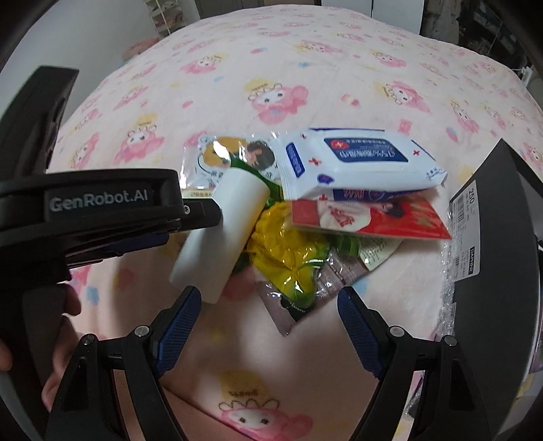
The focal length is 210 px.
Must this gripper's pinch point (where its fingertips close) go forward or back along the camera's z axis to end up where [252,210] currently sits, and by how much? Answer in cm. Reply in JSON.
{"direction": "forward", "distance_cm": 2.1}

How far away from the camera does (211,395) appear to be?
0.430 feet

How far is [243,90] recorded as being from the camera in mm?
244

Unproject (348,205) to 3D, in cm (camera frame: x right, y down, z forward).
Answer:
(5.7, -1.9, 14.2)

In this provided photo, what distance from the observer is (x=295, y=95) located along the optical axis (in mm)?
230

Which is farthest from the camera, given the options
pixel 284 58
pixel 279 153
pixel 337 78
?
pixel 284 58

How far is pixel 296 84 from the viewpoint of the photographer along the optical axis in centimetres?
23.7

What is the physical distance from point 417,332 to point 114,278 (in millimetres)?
281

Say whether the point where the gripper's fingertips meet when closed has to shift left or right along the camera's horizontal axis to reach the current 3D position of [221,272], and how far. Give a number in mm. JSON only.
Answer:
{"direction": "left", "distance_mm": 35}

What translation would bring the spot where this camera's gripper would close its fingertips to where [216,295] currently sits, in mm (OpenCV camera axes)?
(-39, 10, 16)

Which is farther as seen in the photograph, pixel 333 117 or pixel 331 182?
pixel 333 117

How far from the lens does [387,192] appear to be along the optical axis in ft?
0.463

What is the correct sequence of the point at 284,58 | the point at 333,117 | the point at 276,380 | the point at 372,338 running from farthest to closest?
the point at 284,58 → the point at 333,117 → the point at 276,380 → the point at 372,338

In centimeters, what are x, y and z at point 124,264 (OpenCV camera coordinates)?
(-14.3, 3.3, 16.9)

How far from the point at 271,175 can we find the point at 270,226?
0.067m

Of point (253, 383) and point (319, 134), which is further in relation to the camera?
point (319, 134)

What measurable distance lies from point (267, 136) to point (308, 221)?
0.128 m

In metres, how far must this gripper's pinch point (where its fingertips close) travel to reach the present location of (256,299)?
0.031

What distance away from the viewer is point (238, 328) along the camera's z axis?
147 millimetres

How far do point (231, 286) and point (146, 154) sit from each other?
0.194 metres

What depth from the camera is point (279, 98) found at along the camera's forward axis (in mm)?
230

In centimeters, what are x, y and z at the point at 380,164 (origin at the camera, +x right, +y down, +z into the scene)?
(9.2, -5.6, 14.8)

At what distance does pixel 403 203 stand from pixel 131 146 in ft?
1.075

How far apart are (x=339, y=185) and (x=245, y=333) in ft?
0.422

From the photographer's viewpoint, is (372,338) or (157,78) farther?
(157,78)

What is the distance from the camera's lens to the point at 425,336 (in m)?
0.120

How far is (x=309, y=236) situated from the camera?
5.75 inches
